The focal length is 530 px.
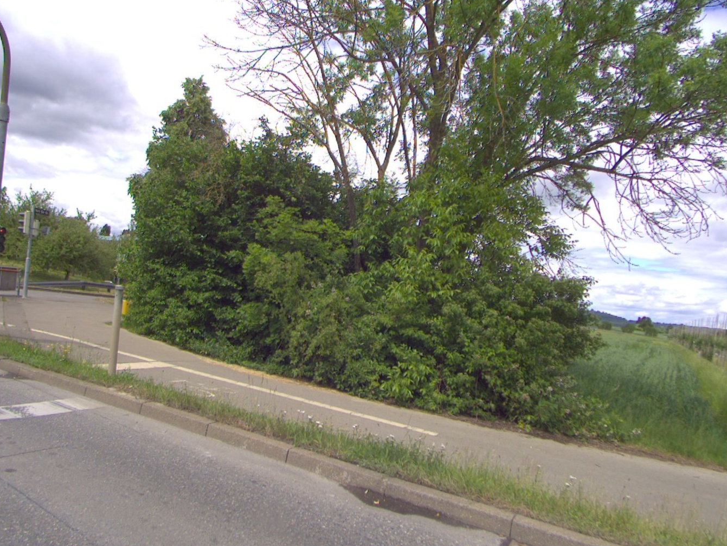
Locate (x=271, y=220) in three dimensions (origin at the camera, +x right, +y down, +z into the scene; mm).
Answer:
(-2107, -1155, 12065)

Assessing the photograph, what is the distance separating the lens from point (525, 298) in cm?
1037

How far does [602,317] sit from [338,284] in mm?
5436

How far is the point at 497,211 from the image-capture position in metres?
12.6

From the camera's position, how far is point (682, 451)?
9683 mm

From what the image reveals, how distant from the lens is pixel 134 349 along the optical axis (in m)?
11.2

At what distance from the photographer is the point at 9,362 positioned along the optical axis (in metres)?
7.05

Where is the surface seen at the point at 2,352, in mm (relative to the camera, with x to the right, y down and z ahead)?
(-5253, 1100, 7307)

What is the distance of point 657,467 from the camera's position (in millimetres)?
8599

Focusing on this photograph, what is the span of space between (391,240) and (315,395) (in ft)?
13.2

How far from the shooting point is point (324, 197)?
53.0 ft

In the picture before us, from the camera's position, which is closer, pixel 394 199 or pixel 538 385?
pixel 538 385

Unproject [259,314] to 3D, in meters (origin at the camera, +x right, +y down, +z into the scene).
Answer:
(-2.39, 0.91, 12.06)

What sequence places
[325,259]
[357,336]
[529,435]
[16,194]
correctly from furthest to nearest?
[16,194] → [325,259] → [357,336] → [529,435]

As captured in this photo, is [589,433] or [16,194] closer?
[589,433]

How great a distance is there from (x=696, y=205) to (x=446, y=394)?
5183mm

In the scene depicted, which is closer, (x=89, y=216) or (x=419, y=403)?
(x=419, y=403)

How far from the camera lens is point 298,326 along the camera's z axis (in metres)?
10.5

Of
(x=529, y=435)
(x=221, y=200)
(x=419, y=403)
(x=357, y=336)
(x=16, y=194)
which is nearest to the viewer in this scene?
(x=529, y=435)

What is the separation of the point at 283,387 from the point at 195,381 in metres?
1.75

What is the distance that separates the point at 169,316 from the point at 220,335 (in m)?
2.11

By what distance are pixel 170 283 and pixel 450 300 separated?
709cm

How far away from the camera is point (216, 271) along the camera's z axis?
13.0 m
